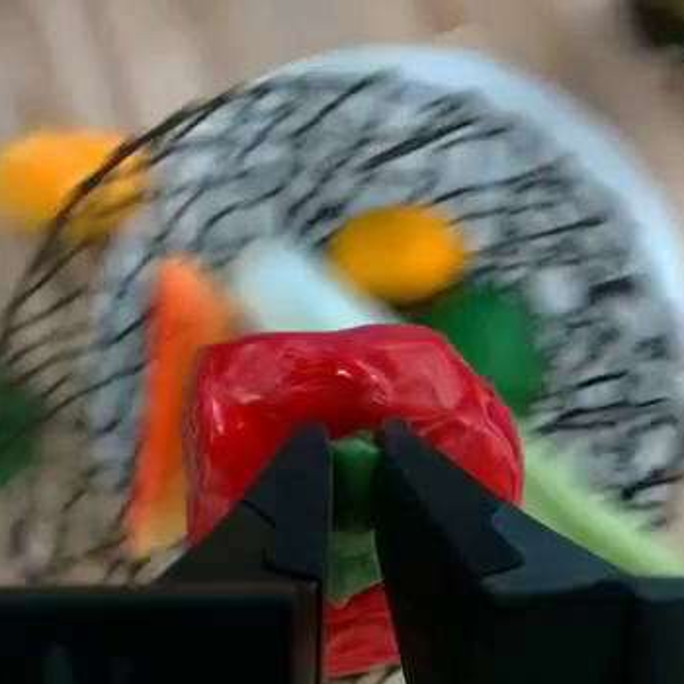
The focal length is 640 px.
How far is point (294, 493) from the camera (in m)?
0.08
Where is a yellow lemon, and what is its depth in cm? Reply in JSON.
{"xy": [399, 253], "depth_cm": 34.4}
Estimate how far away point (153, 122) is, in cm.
43.4
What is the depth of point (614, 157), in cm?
39.0
